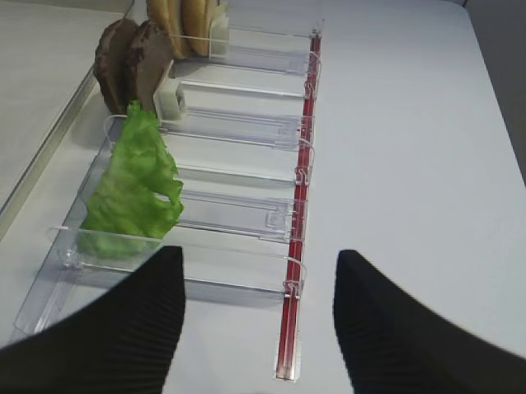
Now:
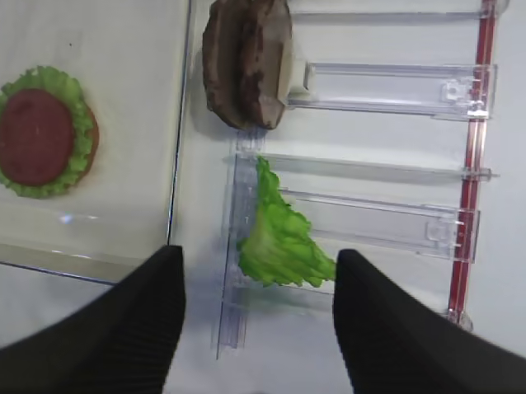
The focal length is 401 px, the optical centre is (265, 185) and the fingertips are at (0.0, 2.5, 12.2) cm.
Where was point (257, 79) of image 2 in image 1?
[139, 53]
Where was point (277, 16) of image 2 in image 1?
[163, 39]
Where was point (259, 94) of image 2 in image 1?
[138, 62]
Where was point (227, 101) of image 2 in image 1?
[111, 71]
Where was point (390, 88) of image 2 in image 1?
[243, 127]
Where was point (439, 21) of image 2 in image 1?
[277, 98]
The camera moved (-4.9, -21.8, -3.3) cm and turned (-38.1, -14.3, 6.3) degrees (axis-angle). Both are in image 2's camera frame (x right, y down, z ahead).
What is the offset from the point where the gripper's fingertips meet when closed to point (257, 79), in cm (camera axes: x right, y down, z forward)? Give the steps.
Same point in image 1: (139, 53)
Lens distortion: small
Without the rotation = (139, 53) rotated by (38.1, 14.3, -6.3) degrees = (160, -358)
Shift in y = -358 - 79 = -437 px
Pixels from centre = -358 - 185 = -543 px
Depth = (focal length * move down - pixels from centre * move ahead) / shift = (401 * (-21.8) - (-543) * (-3.3)) / (-437) = (-8741.8 - 1791.9) / (-437) = -10533.7 / (-437) = 24.1 cm
Right of the camera = (x - centre x) * depth / focal length = (257 - 265) * 24.1 / 401 = -0.5 cm
Down from the camera = (y - centre y) * depth / focal length = (79 - 185) * 24.1 / 401 = -6.4 cm
Offset = (right, down, depth) - fingertips = (-0.5, -6.4, 24.1) - (0.0, 2.5, 12.2) = (-0.5, -8.9, 11.9) cm
If I closed now, would that point be between the fingertips? no
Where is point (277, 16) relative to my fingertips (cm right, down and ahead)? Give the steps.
Same point in image 1: (163, 39)
Lens distortion: small
Without the rotation = (163, 39) rotated by (38.1, 14.3, -6.3) degrees = (188, -409)
Shift in y = -409 - 16 = -425 px
Pixels from centre = -409 - 185 = -594 px
Depth = (focal length * move down - pixels from centre * move ahead) / shift = (401 * (-21.8) - (-594) * (-3.3)) / (-425) = (-8741.8 - 1960.2) / (-425) = -10702 / (-425) = 25.2 cm
Right of the camera = (x - centre x) * depth / focal length = (277 - 265) * 25.2 / 401 = 0.8 cm
Down from the camera = (y - centre y) * depth / focal length = (16 - 185) * 25.2 / 401 = -10.6 cm
Offset = (right, down, depth) - fingertips = (0.8, -10.6, 25.2) - (0.0, 2.5, 12.2) = (0.8, -13.1, 13.0) cm
If I closed now, would that point be between the fingertips? no
